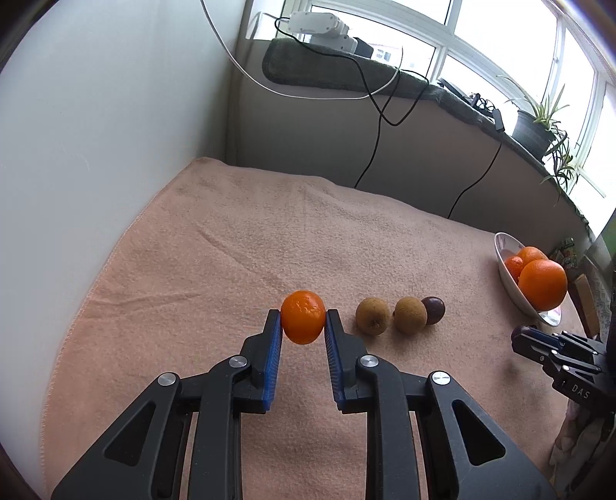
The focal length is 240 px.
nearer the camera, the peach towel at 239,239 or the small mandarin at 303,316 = small mandarin
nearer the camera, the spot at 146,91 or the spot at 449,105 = spot at 146,91
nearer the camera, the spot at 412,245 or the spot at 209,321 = spot at 209,321
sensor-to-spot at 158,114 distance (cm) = 16.4
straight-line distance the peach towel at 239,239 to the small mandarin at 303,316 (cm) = 11.8
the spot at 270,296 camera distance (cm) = 17.0
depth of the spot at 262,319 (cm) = 15.6
